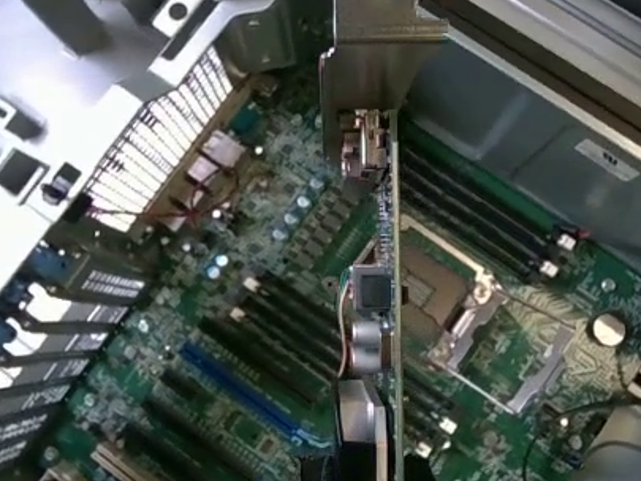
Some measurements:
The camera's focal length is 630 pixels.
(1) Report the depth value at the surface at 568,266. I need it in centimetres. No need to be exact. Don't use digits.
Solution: forty centimetres
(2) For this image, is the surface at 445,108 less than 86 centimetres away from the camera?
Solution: yes
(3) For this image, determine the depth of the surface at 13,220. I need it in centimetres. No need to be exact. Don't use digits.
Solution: twenty-six centimetres
